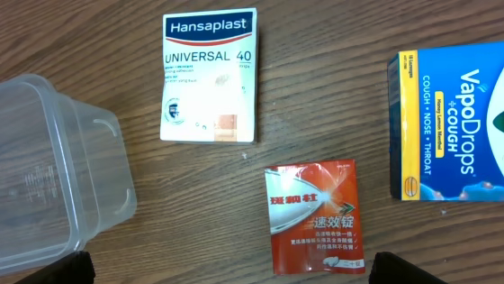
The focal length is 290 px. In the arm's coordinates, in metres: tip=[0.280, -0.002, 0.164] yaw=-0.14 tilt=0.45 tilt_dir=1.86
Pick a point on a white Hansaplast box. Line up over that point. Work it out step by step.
White Hansaplast box: at (209, 37)
Going straight down, the gripper lands at: (266, 194)
Gap right in the image ≈ -0.044 m
Gap up in the image ≈ 0.131 m
Image right, in the arm's axes = (cos(yaw), sin(yaw)) = (cos(-0.14), sin(-0.14)) = (0.990, -0.140)
Image up, in the arm's axes = (-sin(yaw), cos(yaw)) = (0.140, 0.990)
Move = gap right × image right + gap up × image up = -0.044 × (0.990, -0.140) + 0.131 × (0.140, 0.990) = (-0.025, 0.136) m
Target = tip + move = (0.280, -0.002) + (-0.025, 0.136) = (0.255, 0.134) m
Distance to move = √((-0.025)² + 0.136²) = 0.138 m
Already lined up (within 0.02 m)? 0.138 ≥ 0.02, so no
